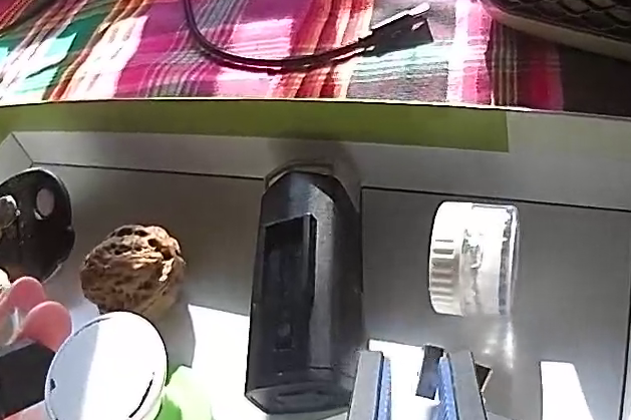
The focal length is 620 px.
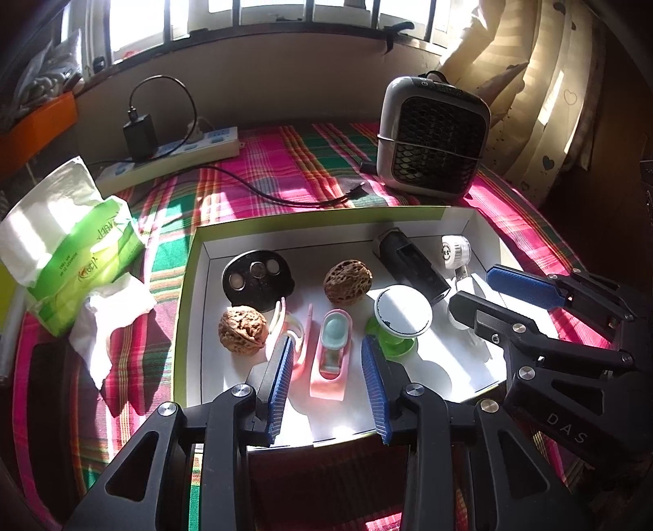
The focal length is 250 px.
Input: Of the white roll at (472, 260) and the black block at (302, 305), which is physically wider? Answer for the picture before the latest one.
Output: The black block
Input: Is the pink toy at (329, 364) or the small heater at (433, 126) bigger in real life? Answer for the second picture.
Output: The small heater
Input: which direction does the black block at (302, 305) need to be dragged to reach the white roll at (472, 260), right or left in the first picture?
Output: Right
